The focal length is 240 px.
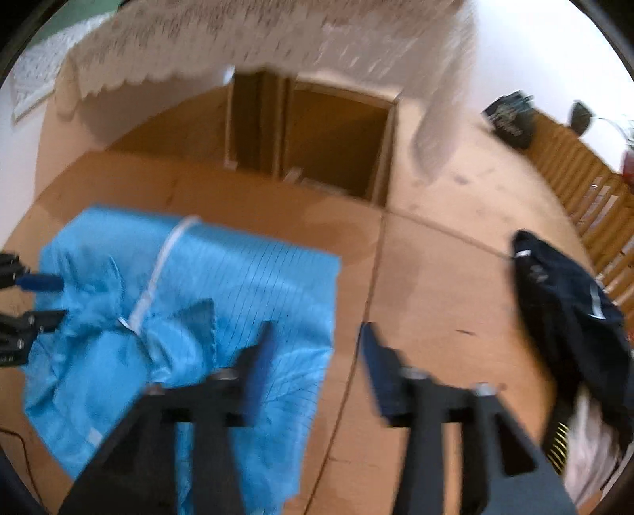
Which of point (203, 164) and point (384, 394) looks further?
point (203, 164)

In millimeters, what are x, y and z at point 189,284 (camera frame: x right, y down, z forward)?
(-85, 13, 145)

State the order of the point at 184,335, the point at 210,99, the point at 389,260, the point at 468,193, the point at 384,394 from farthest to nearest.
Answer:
the point at 210,99 → the point at 468,193 → the point at 389,260 → the point at 184,335 → the point at 384,394

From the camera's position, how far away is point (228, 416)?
0.061m

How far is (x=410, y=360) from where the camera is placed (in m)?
0.182

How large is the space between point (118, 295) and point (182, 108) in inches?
30.45

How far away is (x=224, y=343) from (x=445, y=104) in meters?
0.258

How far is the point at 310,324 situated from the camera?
0.508ft

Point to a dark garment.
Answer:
(567, 317)

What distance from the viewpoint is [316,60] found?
0.174 meters

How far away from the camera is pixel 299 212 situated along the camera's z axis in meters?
0.267

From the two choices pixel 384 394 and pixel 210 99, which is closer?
pixel 384 394

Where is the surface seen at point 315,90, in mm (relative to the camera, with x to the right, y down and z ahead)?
(-10, -586, 667)

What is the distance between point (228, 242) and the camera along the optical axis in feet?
0.558

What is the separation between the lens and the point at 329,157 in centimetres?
82.3

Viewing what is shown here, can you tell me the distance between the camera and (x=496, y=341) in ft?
0.650

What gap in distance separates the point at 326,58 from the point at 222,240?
194 millimetres

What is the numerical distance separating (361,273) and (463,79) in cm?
21.4
